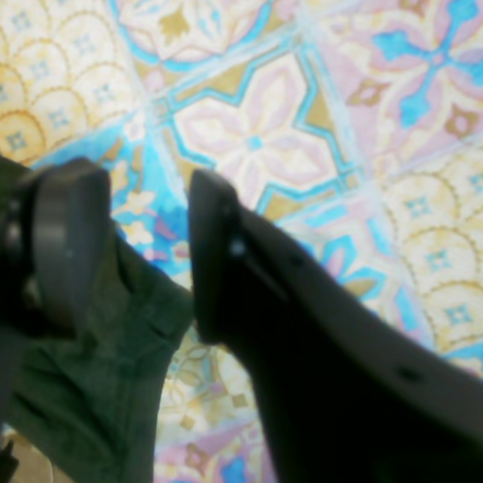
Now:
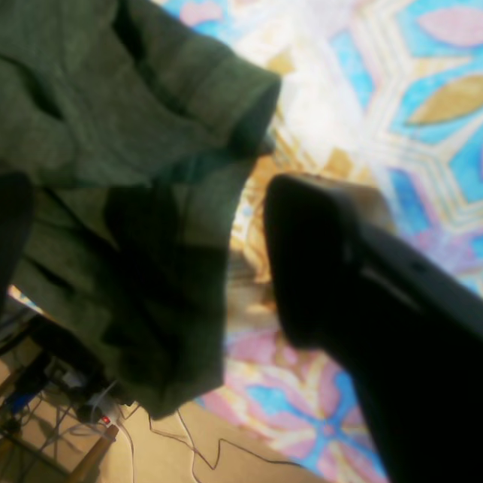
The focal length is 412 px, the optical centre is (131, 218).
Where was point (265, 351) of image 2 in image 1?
[181, 457]
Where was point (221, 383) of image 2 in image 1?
[152, 482]
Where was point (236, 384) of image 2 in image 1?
[161, 481]
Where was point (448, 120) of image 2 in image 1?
hidden
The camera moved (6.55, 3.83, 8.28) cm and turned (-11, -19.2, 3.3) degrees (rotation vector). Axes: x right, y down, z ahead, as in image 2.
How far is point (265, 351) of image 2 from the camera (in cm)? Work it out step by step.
Same point in image 1: (181, 457)
Lens distortion: small
Corrected for the turn = (181, 457) rotated by (11, 19.2, -3.3) degrees = (334, 372)
Shift in x = 334 - 265 = 69 px
Pixels from centre = 334 - 131 = 203 px
Depth = (focal length * move right - pixels from centre * move ahead) / shift = (412 * 6.55 - 203 * 8.28) / 69 = (2698.6 - 1680.84) / 69 = 1017.76 / 69 = 14.8 cm
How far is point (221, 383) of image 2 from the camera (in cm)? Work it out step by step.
Same point in image 1: (152, 482)
Lens distortion: small
Corrected for the turn = (152, 482) rotated by (11, 19.2, -3.3) degrees = (302, 391)
Shift in x = 302 - 221 = 81 px
Pixels from centre = 302 - 131 = 171 px
Depth = (focal length * move right - pixels from centre * move ahead) / shift = (412 * 6.55 - 171 * 8.28) / 81 = (2698.6 - 1415.88) / 81 = 1282.72 / 81 = 15.8 cm
